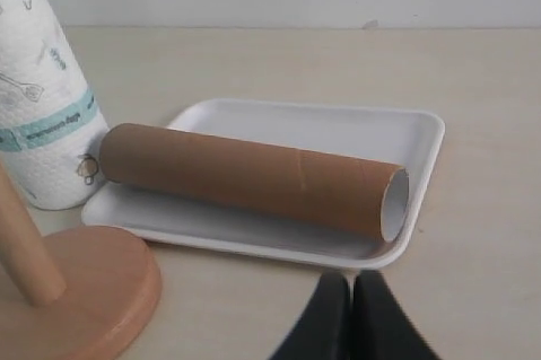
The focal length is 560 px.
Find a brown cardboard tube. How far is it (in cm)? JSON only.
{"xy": [340, 192], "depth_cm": 35.9}
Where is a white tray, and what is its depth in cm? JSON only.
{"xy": [398, 135], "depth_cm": 49.5}
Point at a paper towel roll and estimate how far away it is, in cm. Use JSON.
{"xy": [52, 126], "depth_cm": 43.9}
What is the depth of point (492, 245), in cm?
37.6
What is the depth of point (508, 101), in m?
0.528
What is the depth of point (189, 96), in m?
0.622
